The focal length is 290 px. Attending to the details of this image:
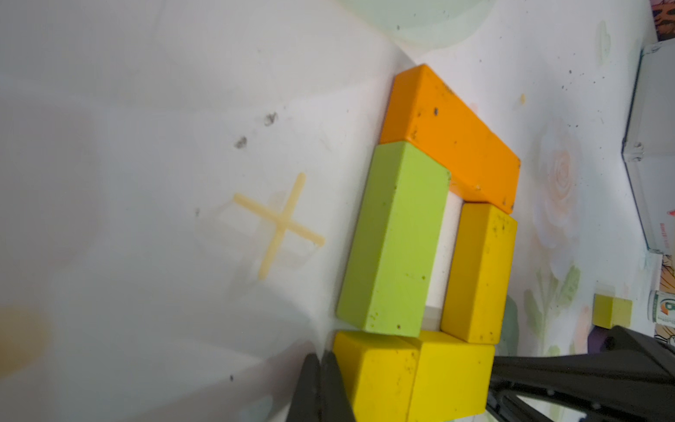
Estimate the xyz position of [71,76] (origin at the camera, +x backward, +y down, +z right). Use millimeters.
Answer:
(-56, -26, -54)

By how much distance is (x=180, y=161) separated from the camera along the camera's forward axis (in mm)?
70

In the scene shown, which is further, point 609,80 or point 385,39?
point 609,80

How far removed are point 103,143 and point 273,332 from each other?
64 mm

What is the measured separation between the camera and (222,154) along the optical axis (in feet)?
0.25

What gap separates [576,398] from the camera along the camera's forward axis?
144 mm

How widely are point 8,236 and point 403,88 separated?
4.45 inches

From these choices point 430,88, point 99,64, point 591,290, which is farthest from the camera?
point 591,290

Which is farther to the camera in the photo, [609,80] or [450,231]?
[609,80]

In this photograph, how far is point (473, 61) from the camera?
149 mm

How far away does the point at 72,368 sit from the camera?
5.9cm

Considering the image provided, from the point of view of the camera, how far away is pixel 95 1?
5.8 cm

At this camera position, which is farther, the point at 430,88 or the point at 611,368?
the point at 611,368

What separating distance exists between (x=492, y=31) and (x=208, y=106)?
15.8 centimetres

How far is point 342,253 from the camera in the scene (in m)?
0.10

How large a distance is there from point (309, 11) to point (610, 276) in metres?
0.42

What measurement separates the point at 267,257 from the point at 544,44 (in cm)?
23.1

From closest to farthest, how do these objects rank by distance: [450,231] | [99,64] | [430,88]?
[99,64], [430,88], [450,231]

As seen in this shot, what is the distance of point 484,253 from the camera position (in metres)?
0.14

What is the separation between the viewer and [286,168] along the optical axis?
8.8 cm

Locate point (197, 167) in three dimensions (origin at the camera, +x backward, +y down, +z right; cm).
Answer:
(-7.2, -1.0, -3.6)

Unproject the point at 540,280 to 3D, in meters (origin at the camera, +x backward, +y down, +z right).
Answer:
(-0.218, 0.046, 0.145)

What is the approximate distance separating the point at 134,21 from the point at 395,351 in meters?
0.11
